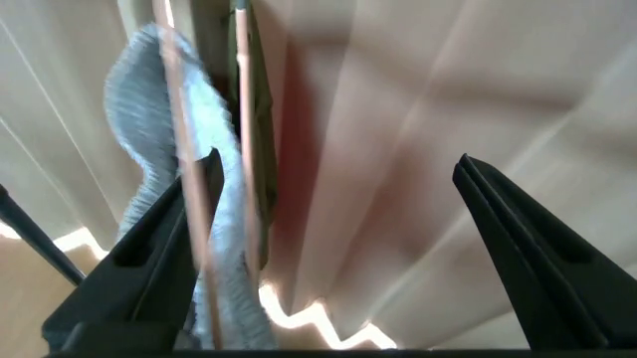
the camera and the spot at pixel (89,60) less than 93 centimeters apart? yes
